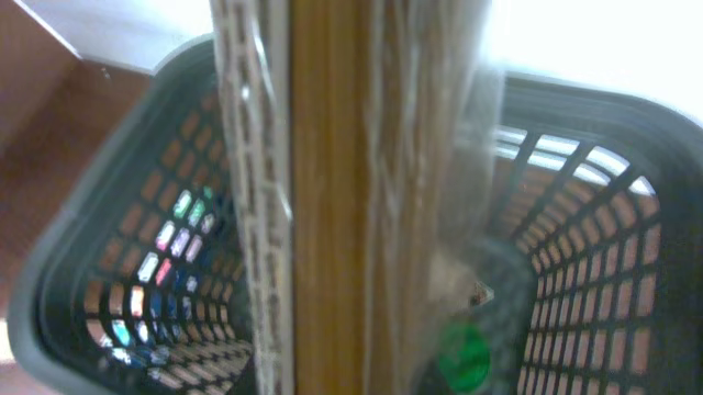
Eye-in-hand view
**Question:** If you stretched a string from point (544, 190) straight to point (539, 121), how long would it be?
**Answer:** 3.6 inches.

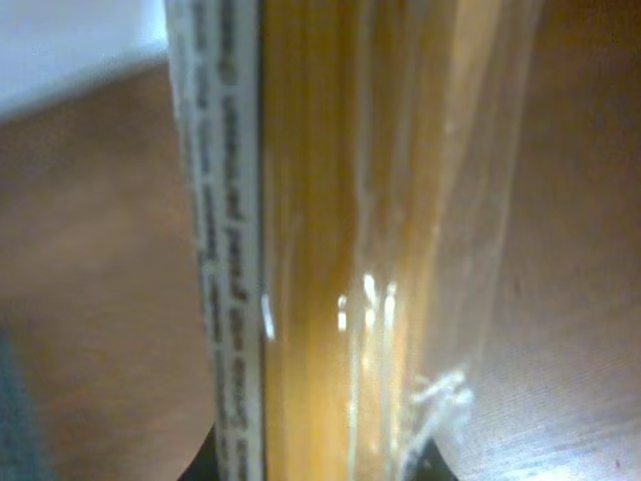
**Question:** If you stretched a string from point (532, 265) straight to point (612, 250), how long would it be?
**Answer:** 2.5 inches.

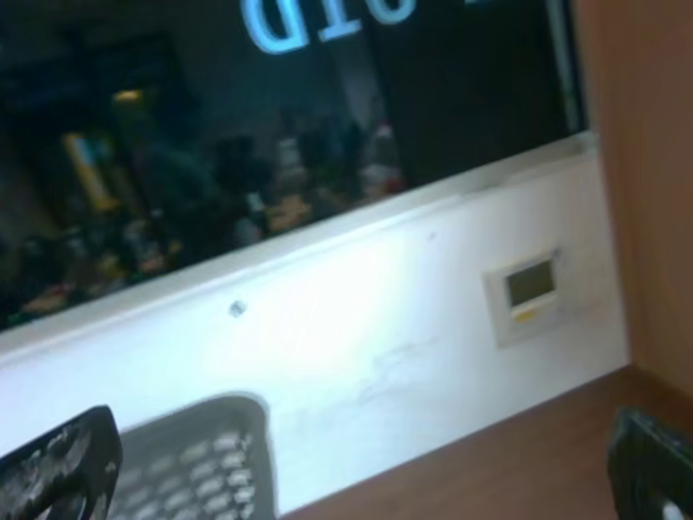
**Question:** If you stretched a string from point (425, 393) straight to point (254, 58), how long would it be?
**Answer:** 20.6 inches.

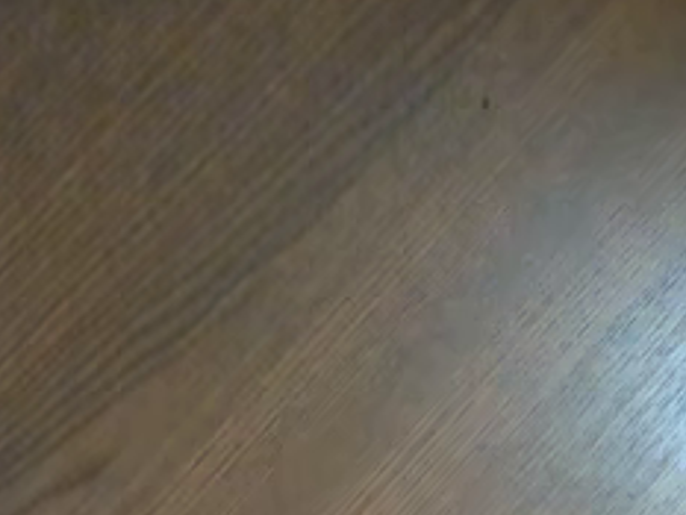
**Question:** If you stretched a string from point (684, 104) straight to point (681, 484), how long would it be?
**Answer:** 5.5 inches.

